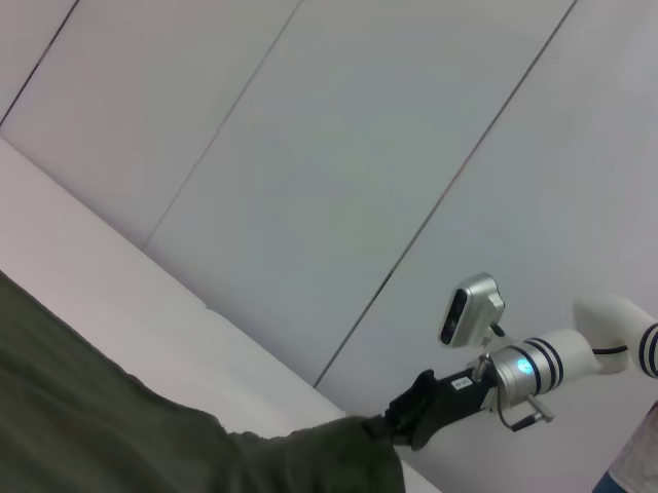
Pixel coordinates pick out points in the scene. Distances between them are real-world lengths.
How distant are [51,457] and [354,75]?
73.0 centimetres

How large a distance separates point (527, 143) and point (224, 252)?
48.1cm

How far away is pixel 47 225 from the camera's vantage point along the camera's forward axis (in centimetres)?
82.8

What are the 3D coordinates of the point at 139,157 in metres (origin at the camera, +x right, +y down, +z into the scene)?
(-0.306, -0.155, 1.053)

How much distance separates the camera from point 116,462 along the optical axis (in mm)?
412

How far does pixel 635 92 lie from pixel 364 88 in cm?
37.3

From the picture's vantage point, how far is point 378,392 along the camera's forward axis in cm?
90.1

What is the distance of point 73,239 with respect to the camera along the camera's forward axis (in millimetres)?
839

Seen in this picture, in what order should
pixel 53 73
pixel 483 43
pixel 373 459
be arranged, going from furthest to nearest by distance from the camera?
pixel 53 73
pixel 483 43
pixel 373 459

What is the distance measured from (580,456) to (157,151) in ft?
2.555

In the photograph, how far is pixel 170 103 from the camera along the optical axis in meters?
1.045

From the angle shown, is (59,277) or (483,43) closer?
(59,277)

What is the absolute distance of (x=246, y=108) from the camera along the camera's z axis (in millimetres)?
1006

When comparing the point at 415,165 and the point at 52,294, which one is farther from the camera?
the point at 415,165

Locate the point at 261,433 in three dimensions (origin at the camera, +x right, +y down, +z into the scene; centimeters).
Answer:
(-6.0, 18.3, 62.6)

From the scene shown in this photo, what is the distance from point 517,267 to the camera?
2.845 feet

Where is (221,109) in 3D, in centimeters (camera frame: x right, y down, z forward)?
(-16.3, -22.9, 101.8)

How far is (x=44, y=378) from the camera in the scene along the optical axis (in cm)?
45.1

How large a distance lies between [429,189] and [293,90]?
26.9 cm

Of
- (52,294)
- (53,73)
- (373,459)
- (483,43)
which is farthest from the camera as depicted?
(53,73)

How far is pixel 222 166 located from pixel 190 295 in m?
0.213

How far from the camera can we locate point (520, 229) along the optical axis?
871mm
